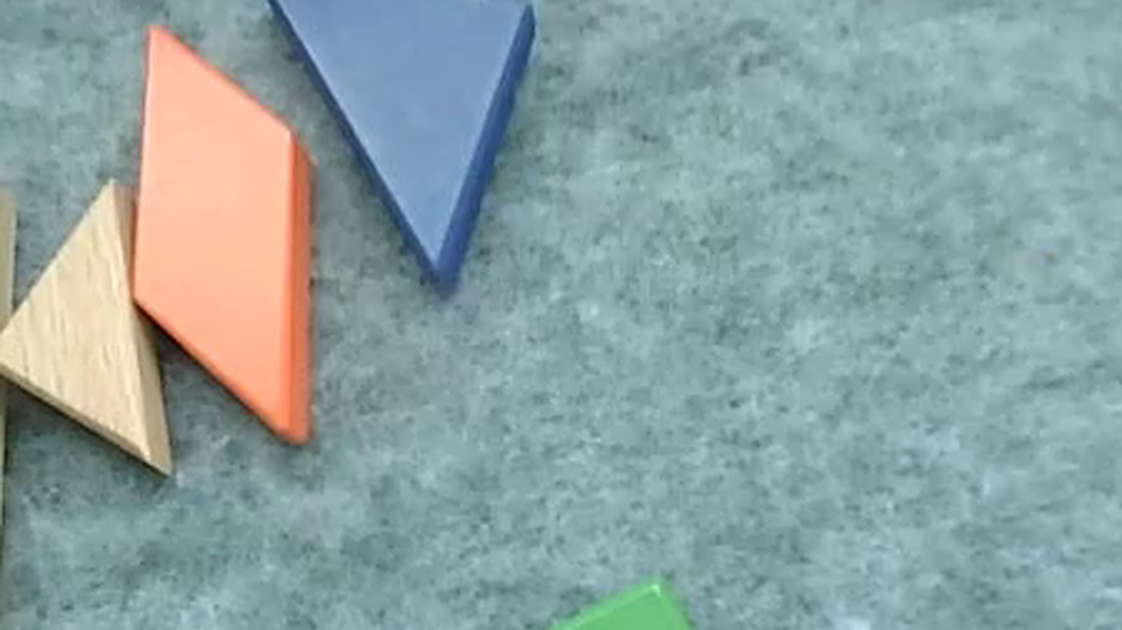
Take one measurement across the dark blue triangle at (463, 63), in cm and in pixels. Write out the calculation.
True size ~ 3.3 cm
Opposite edges: (347, 131), (533, 23)
Size in pixels = sqrt((533 - 347)**2 + (131 - 23)**2) = 215 px
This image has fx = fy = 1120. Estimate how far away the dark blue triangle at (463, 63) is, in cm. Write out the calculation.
Distance from the camera = focal length * true size / size in pixels = 1120 * 3.3 / 215 = 17.2 cm
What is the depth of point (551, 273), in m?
0.168
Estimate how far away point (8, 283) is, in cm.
17.9
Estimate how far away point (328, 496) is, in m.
0.162
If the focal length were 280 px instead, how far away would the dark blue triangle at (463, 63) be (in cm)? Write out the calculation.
Distance from the camera = focal length * true size / size in pixels = 280 * 3.3 / 215 = 4.3 cm
